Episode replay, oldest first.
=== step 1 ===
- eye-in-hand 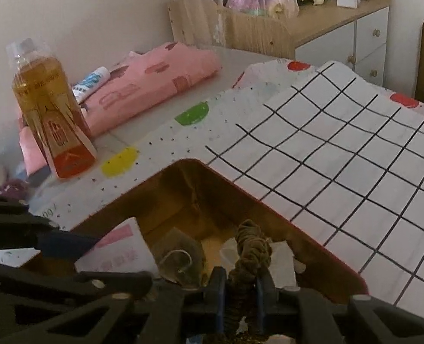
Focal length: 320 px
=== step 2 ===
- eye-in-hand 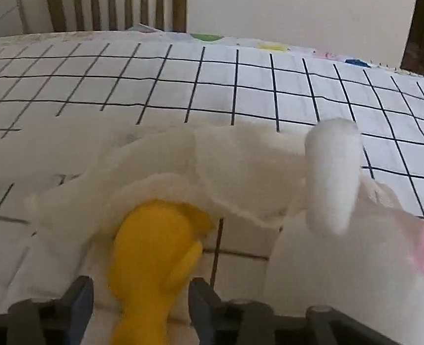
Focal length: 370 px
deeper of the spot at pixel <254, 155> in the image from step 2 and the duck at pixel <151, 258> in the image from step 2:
The spot at pixel <254, 155> in the image from step 2.
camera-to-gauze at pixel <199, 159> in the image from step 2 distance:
21cm.
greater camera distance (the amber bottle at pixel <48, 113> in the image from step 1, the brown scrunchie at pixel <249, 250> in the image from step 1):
The amber bottle.
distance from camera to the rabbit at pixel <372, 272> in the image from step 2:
11cm.
